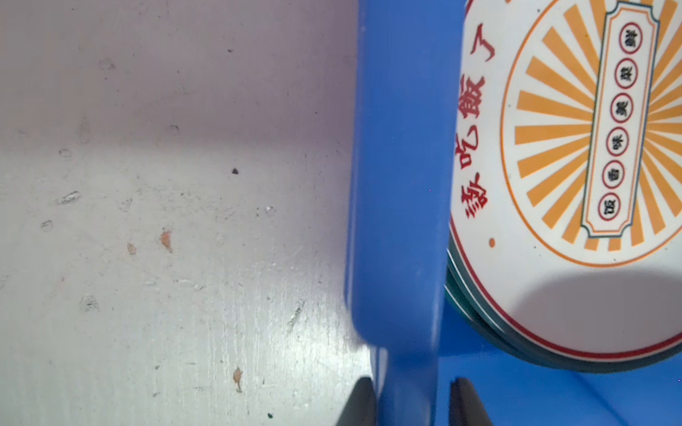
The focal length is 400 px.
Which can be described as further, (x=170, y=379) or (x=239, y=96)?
(x=170, y=379)

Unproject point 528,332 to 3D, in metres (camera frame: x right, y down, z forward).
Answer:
(0.079, 0.046, 0.162)

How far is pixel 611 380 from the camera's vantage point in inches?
6.91

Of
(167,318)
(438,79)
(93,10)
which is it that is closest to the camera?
(438,79)

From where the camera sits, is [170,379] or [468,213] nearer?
[468,213]

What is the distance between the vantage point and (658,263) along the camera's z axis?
17.6 centimetres

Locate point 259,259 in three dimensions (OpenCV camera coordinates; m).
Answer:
(-0.031, 0.017, 0.181)

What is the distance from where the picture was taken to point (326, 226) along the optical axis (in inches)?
7.10

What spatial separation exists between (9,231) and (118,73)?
0.213ft

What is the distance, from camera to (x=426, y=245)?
0.277 ft

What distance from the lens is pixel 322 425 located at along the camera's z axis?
202 millimetres

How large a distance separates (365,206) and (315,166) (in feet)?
0.308

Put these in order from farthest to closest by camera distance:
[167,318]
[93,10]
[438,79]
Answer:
[167,318] → [93,10] → [438,79]

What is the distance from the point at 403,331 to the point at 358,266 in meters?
0.017

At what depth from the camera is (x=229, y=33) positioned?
0.159 m

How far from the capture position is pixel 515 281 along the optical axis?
0.163 meters

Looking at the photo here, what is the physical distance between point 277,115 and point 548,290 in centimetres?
13.5

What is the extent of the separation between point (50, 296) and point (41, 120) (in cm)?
6.1

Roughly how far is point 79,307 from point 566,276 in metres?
0.199

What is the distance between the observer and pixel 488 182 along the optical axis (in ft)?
0.515

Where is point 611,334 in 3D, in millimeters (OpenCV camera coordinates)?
(124, 52, 171)

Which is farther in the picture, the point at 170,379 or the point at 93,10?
the point at 170,379

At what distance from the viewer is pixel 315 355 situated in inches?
7.62
